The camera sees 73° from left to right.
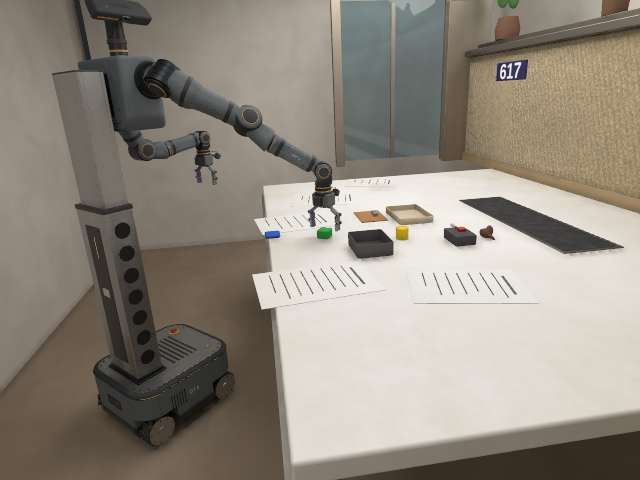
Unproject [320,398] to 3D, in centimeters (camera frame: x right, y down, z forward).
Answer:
(0.1, 29.9, 81.4)

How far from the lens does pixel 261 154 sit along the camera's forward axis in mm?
3851

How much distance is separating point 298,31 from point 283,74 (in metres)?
0.36

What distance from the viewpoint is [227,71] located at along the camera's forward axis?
3600mm

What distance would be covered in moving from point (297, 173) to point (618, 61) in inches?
101.07

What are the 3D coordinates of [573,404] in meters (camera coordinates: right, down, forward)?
(0.450, 0.292, 0.768)

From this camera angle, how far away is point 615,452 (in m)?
1.57

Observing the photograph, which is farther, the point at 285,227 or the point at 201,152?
the point at 201,152

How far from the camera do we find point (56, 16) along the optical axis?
3.06 m

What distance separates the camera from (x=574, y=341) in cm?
95.3

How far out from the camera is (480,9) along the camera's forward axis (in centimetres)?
304.2

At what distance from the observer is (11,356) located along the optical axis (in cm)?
217.9

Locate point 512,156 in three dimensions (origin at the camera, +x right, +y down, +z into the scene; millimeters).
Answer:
(1211, -525, 2719)

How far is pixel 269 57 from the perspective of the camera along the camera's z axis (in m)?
3.61

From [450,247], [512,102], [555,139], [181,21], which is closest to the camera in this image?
[450,247]

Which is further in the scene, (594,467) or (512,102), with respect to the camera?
(512,102)

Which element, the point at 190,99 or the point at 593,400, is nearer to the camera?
the point at 593,400

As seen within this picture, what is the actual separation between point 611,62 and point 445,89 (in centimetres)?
137.2

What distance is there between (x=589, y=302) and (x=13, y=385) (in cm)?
247.8

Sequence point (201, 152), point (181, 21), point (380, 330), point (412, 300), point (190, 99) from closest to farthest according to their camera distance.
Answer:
point (380, 330) → point (412, 300) → point (190, 99) → point (201, 152) → point (181, 21)

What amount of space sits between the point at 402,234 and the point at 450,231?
17.4 centimetres

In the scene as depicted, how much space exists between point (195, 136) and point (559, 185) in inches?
74.43

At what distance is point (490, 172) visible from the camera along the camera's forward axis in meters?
2.83
